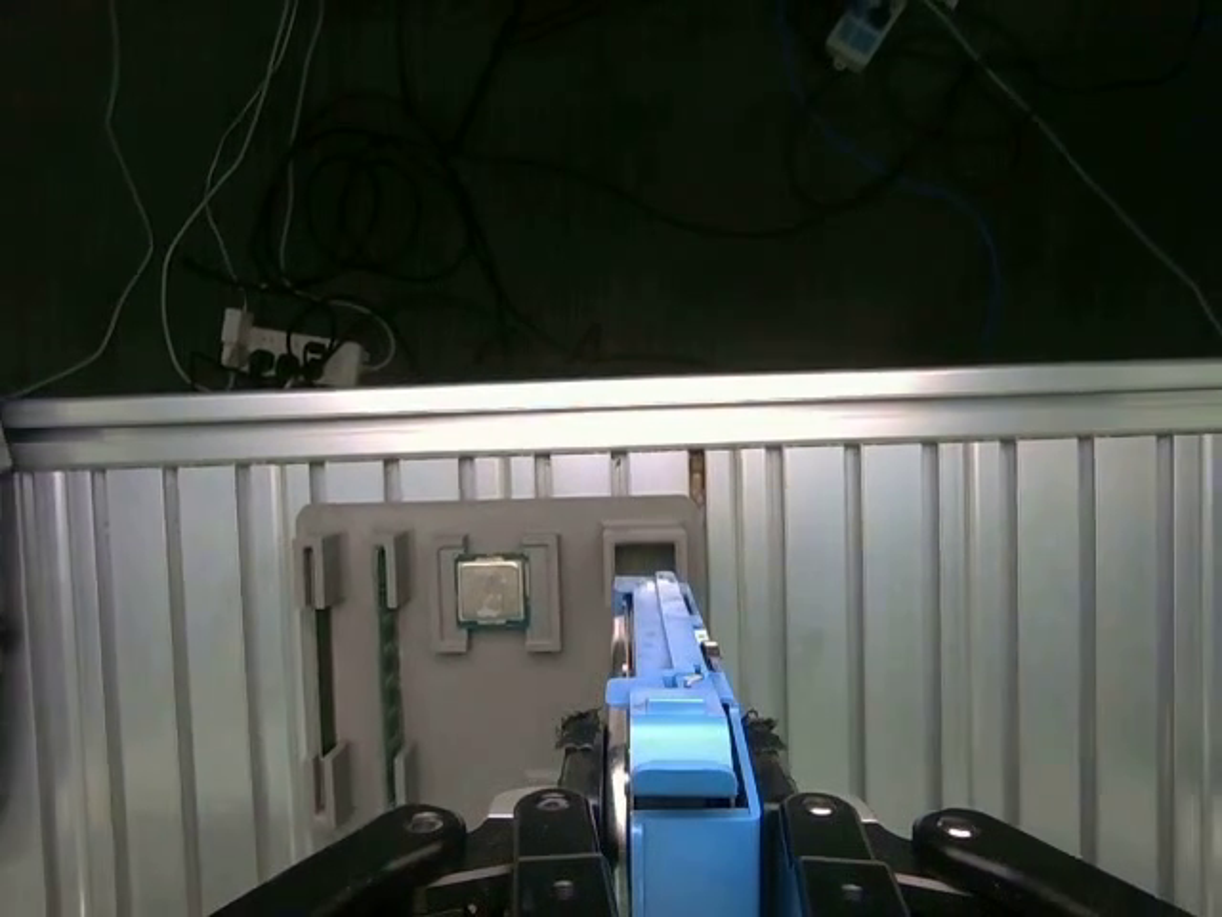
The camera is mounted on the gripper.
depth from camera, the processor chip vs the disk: farther
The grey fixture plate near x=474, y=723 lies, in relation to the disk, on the left side of it in the image.
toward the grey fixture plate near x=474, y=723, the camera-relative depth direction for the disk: farther
